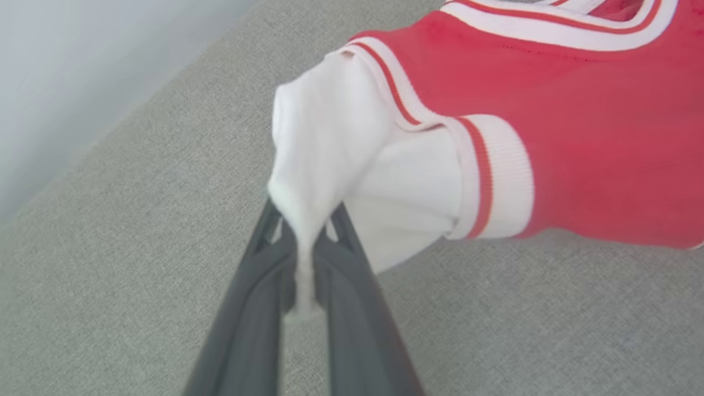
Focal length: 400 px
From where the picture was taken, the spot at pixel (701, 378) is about 21.1 centimeters away.
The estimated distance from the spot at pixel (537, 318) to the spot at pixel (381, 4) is 23.5 centimeters.
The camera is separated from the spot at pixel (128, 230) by 27.6 centimeters.
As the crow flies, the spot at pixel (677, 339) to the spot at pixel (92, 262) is 35.9 centimeters.
